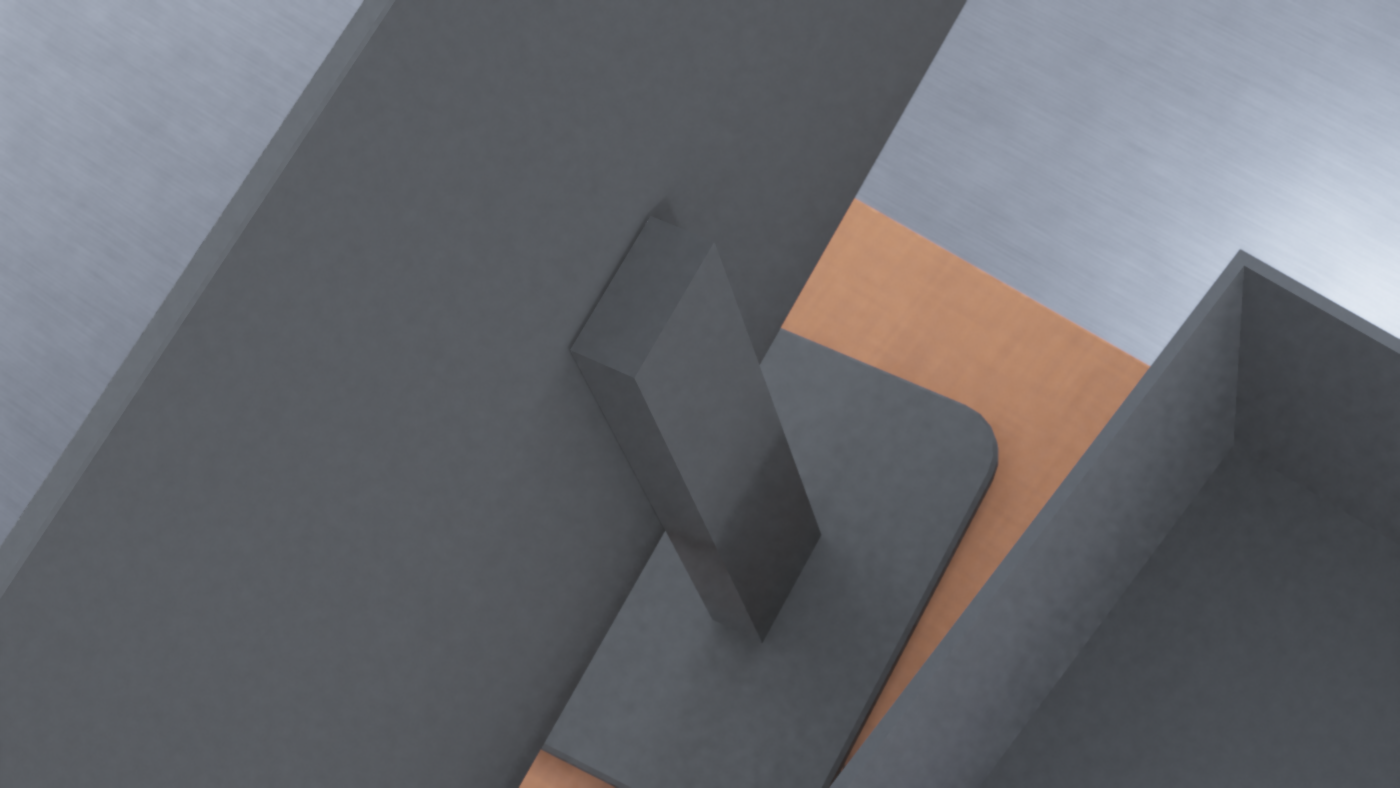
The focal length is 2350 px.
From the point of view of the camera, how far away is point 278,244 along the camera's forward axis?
1.957 ft

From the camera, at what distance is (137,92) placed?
2113 millimetres

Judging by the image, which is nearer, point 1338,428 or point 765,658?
point 1338,428

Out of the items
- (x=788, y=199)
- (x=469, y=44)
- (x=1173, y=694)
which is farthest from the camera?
(x=1173, y=694)

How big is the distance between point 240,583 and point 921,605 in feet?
1.387

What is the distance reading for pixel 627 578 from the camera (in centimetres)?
91.0

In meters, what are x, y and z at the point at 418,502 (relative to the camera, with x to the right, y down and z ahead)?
(-0.087, 0.033, 0.724)

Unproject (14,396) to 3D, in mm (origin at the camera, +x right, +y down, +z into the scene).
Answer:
(-584, 2, 2001)

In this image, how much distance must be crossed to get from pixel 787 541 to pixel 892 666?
71mm

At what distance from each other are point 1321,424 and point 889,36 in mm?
232

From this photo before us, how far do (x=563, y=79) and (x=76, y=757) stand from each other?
24.2 centimetres

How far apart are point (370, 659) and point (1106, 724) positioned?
1.198 ft

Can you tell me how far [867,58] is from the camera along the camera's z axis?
0.924m

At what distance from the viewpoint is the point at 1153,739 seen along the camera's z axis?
0.968 metres

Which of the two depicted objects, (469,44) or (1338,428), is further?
(1338,428)

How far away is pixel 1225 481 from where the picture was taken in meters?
1.009

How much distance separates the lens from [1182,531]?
1003 mm

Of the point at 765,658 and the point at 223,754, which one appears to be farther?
the point at 765,658

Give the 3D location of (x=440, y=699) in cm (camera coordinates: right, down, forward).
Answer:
(-8.8, 10.4, 79.6)

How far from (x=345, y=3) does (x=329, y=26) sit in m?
0.027

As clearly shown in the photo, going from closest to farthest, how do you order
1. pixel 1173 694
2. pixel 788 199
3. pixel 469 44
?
pixel 469 44 < pixel 788 199 < pixel 1173 694

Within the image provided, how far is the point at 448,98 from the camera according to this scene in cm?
64.5

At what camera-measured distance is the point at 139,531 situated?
59.1cm
